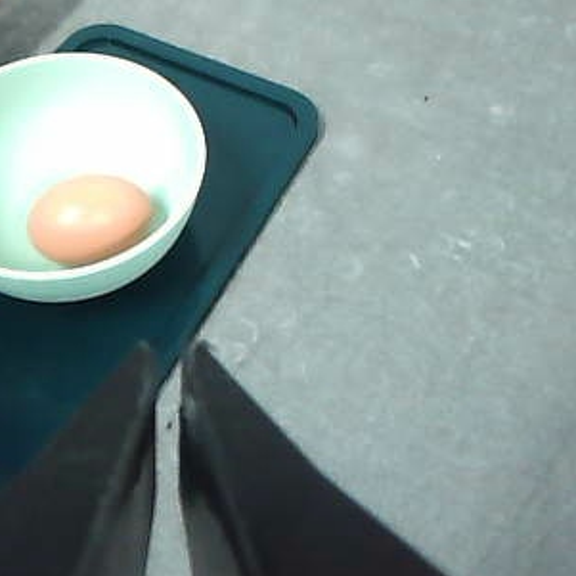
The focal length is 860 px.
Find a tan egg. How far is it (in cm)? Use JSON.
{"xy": [87, 217], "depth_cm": 39.3}
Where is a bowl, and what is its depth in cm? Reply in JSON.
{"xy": [48, 119], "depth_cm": 44.2}
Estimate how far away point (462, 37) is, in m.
0.521
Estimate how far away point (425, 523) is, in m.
0.346
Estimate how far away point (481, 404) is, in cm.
37.6
